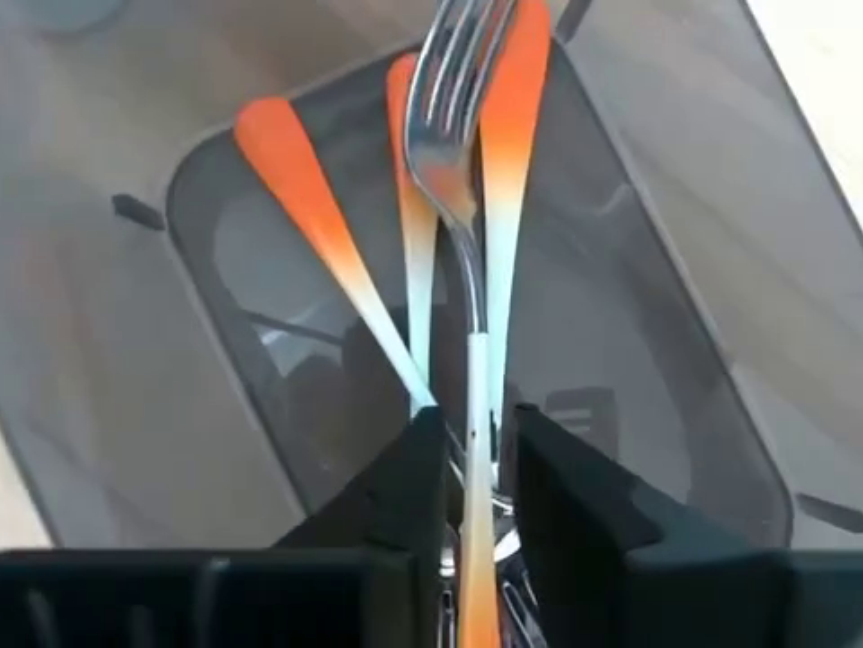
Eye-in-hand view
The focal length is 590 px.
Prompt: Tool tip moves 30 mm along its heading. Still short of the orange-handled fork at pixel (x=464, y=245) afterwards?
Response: yes

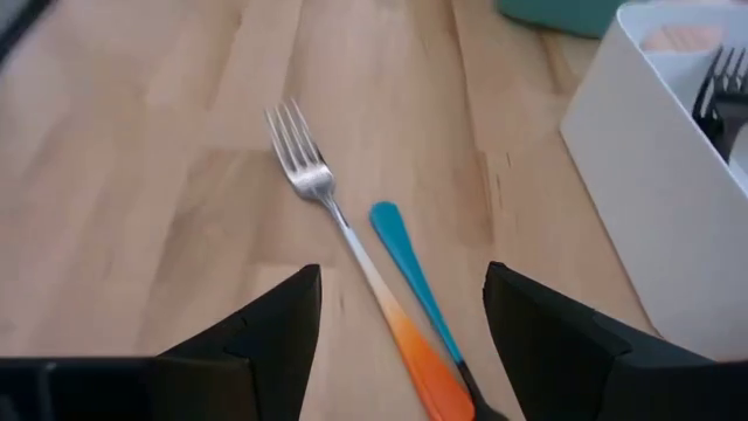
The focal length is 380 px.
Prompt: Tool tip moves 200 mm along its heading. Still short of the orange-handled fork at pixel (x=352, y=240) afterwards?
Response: no

